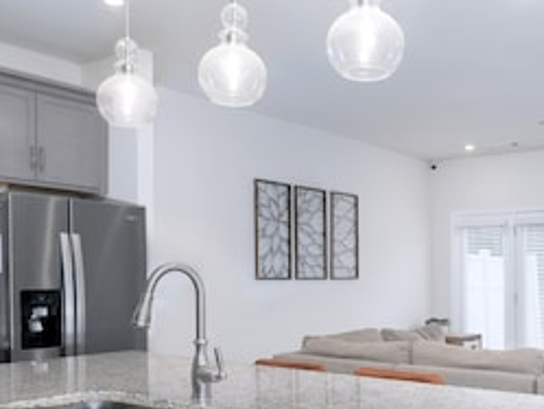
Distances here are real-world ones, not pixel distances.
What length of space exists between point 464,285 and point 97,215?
4.93 meters

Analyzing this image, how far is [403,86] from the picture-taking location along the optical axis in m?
5.20

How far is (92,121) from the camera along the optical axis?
479 centimetres

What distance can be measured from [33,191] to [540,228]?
5.16m

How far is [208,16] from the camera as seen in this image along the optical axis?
13.2ft

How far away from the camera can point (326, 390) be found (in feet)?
6.69

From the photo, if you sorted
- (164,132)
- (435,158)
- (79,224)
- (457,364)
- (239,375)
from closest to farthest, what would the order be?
(239,375) → (457,364) → (79,224) → (164,132) → (435,158)

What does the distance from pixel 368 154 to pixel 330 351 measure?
11.6 feet

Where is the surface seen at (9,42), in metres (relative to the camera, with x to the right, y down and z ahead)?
(-1.52, -0.92, 4.51)

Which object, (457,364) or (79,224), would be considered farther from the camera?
(79,224)

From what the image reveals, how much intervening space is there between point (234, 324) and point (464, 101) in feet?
8.49

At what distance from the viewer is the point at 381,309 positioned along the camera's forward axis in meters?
7.23

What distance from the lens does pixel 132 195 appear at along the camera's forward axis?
4659 mm

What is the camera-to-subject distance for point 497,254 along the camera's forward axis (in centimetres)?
761

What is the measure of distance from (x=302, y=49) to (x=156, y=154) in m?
1.38

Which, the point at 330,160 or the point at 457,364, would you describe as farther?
the point at 330,160

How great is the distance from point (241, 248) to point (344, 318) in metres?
1.58

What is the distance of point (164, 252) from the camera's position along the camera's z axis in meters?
5.13

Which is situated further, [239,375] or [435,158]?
[435,158]

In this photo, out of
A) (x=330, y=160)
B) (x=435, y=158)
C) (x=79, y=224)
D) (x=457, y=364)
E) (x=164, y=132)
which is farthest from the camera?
(x=435, y=158)

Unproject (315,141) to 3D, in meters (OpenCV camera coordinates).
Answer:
(0.44, -0.57, 6.64)

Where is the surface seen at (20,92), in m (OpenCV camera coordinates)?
(-1.46, -0.63, 4.46)

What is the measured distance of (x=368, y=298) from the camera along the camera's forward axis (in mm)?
7063
